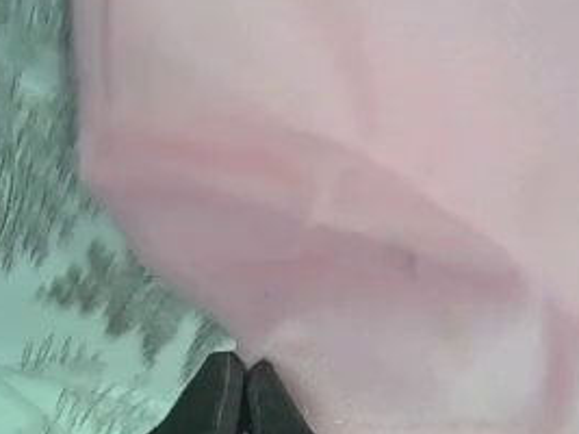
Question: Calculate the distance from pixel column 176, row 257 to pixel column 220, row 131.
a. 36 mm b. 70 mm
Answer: a

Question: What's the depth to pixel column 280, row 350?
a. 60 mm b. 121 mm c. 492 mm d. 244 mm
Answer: d

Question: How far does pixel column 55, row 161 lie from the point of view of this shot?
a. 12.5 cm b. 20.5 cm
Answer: b

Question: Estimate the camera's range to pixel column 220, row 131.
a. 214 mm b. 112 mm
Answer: a

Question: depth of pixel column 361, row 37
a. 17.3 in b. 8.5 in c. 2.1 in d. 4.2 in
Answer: b

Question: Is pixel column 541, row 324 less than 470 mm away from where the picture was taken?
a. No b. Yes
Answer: b

